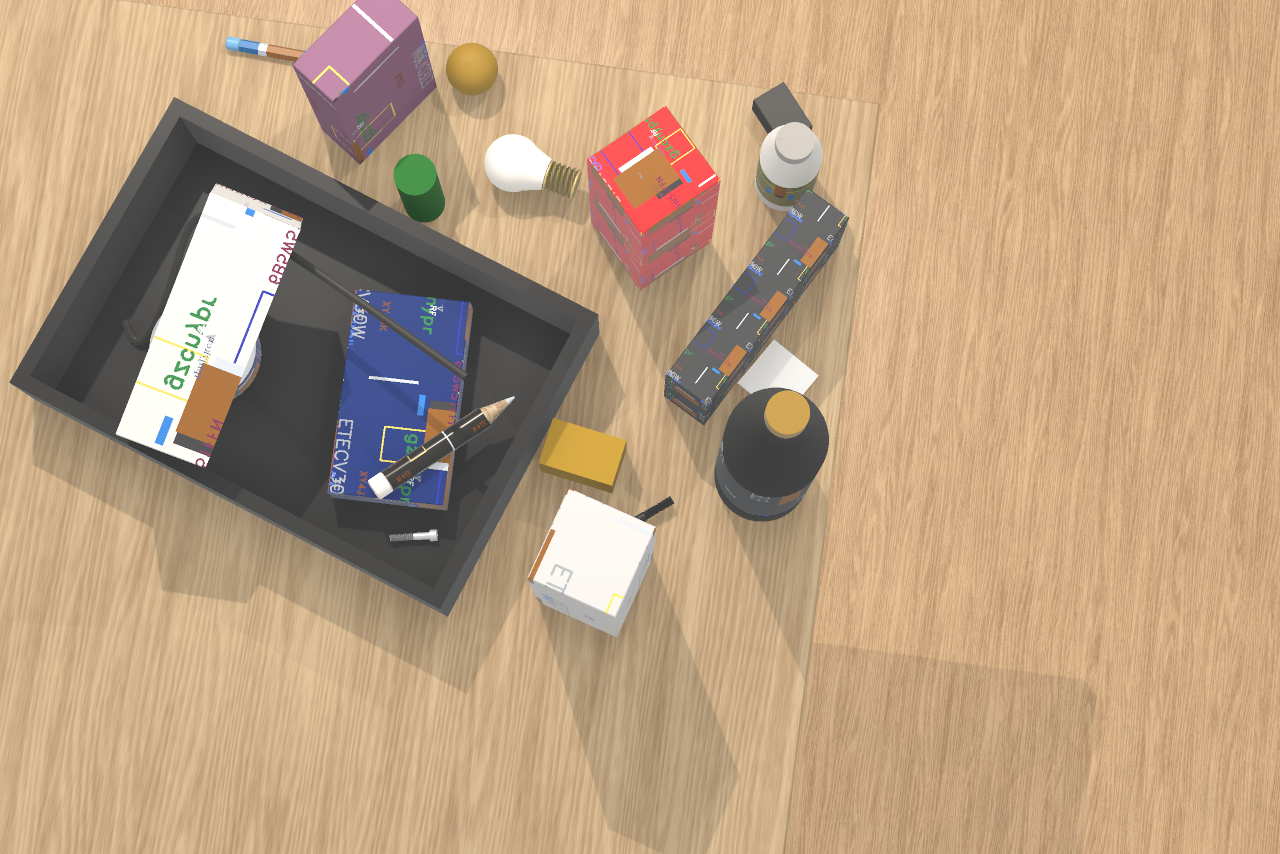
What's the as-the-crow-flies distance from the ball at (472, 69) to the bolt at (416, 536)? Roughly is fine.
0.4 metres.

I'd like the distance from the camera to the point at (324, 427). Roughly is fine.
1.8 metres.

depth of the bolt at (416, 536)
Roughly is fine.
1.8 metres.

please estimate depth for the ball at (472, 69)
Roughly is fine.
1.8 metres.

